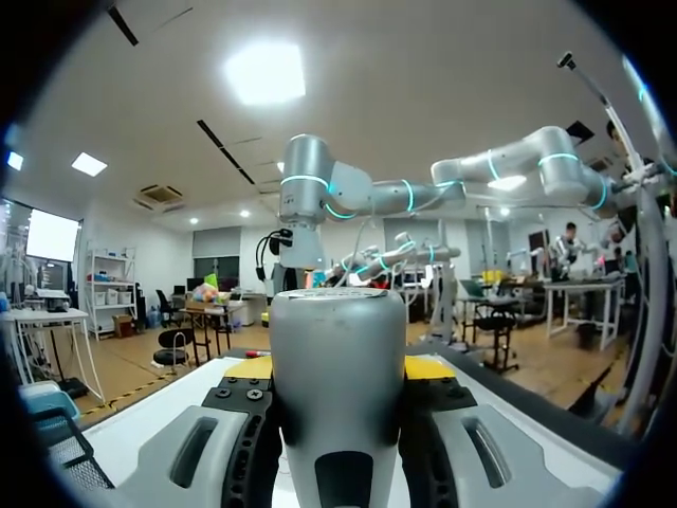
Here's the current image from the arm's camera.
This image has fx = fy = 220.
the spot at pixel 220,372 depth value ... 0.42 meters.
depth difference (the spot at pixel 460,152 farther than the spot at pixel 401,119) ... 0.54 meters.
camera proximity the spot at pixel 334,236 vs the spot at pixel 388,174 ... The spot at pixel 388,174.
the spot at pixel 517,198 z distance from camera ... 3.72 meters.
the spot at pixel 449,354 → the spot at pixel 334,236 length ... 4.37 meters.
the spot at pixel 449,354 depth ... 0.51 meters.
